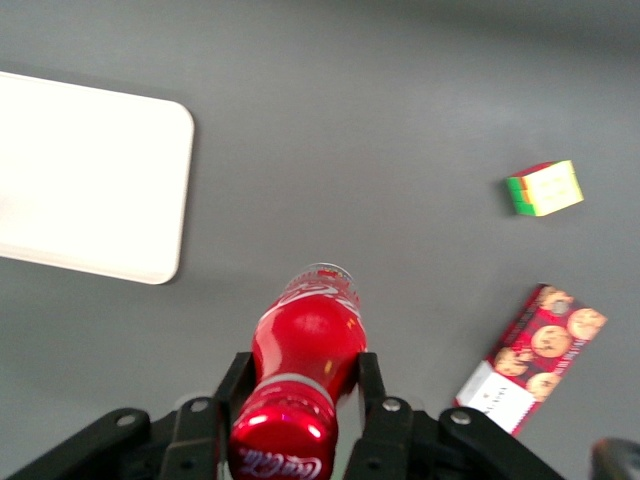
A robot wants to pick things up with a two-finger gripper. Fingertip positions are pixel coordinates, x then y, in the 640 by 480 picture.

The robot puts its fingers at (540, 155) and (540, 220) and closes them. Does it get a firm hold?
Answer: Yes

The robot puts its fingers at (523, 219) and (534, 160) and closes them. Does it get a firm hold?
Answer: Yes

